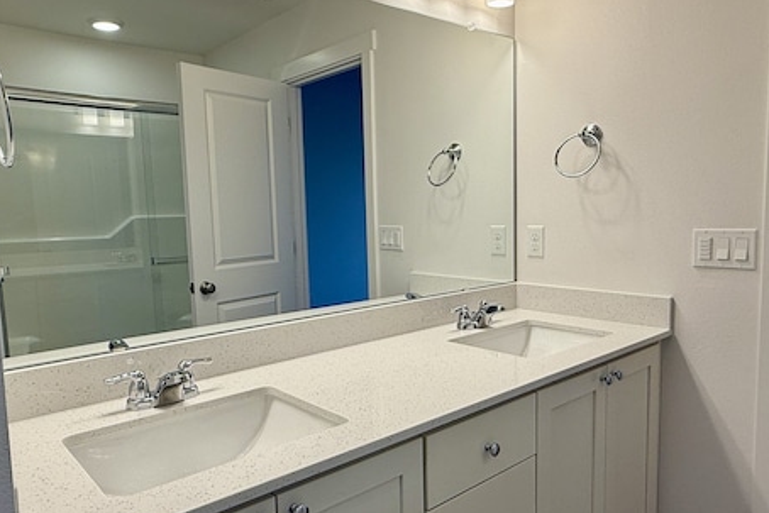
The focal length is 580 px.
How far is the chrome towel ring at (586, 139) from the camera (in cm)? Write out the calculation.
Opposite edges: (584, 125), (584, 177)
Actual size ≈ 18.0 cm
Apparent size = 177 − 125 = 52 px
Distance from the camera = focal length × actual size / apparent size = 580 × 18.0 / 52 = 200.8 cm
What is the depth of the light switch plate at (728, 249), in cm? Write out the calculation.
Opposite edges: (692, 248), (756, 250)
Actual size ≈ 19.1 cm
Apparent size = √((756 − 692)² + (250 − 248)²) = 64 px
Distance from the camera = focal length × actual size / apparent size = 580 × 19.1 / 64 = 173.1 cm
